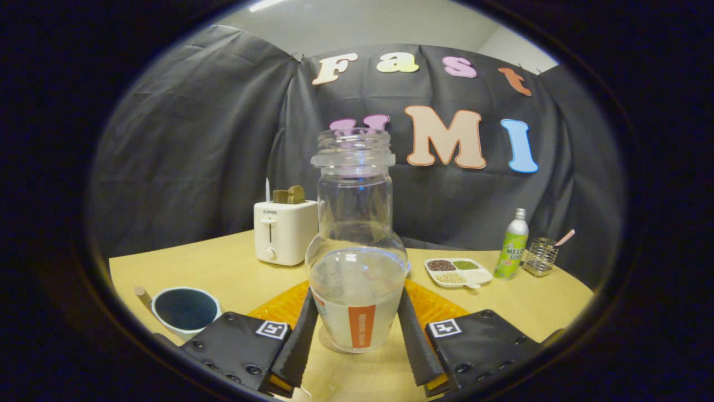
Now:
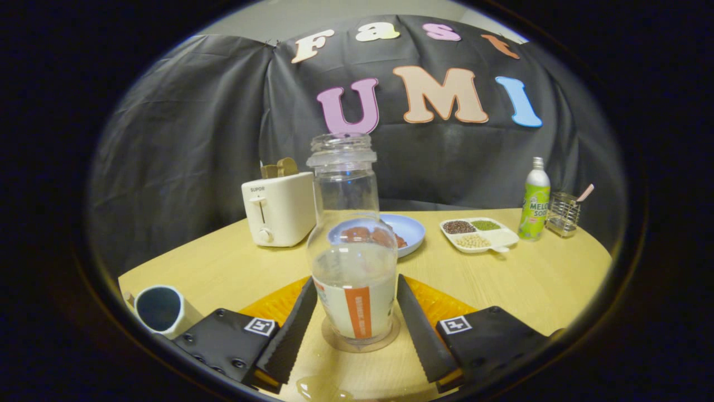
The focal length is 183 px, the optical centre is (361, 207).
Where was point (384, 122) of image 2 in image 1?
hidden
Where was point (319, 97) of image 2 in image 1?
[332, 126]
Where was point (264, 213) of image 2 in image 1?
[272, 234]
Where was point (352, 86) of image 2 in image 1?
[365, 120]
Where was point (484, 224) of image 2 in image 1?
[464, 264]
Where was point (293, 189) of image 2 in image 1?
[301, 216]
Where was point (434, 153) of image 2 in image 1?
[430, 194]
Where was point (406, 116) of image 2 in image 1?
[409, 158]
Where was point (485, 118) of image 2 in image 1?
[483, 164]
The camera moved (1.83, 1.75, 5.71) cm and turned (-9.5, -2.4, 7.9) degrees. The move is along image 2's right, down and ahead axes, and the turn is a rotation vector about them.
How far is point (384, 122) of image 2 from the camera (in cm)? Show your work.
Match in image 1: hidden, so can't triangulate
Estimated depth ≈ 63.6 cm
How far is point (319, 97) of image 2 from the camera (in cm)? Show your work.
Match in image 1: (332, 126)
Lens distortion: too large to triangulate
Estimated depth ≈ 69.6 cm
